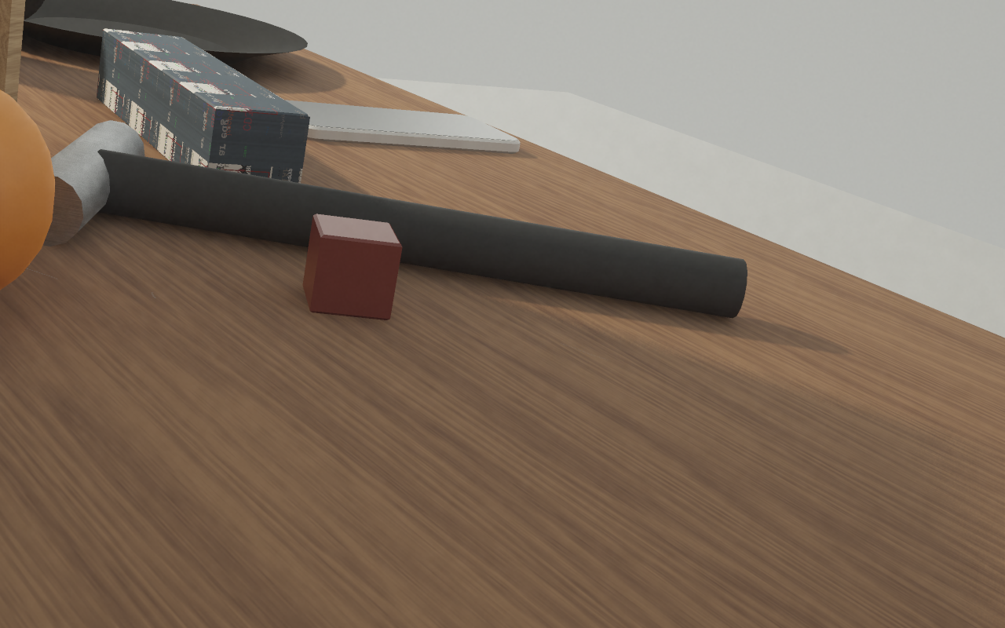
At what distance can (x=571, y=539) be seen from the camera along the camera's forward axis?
13.96 inches

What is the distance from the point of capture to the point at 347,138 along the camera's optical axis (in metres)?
0.779

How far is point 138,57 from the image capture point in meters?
0.702

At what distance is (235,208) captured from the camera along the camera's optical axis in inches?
21.48

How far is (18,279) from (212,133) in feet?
0.537

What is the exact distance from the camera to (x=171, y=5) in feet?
3.503

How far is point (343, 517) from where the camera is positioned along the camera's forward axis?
34.3 centimetres

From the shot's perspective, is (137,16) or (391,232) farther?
(137,16)

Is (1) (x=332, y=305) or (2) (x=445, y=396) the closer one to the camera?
(2) (x=445, y=396)

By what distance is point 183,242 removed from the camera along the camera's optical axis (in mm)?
539

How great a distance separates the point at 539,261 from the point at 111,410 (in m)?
0.222

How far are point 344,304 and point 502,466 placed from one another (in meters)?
0.122

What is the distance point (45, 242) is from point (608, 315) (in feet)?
0.707

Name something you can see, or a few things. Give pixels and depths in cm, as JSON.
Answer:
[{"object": "plate", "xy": [158, 21], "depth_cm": 104.3}, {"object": "hammer", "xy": [418, 228], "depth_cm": 55.2}]

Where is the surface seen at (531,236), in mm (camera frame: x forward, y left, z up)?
(558, -12, 31)

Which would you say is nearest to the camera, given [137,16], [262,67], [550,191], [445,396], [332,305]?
[445,396]

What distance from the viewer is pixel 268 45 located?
998mm

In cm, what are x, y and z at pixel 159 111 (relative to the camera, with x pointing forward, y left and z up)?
(67.2, 16.6, 9.8)
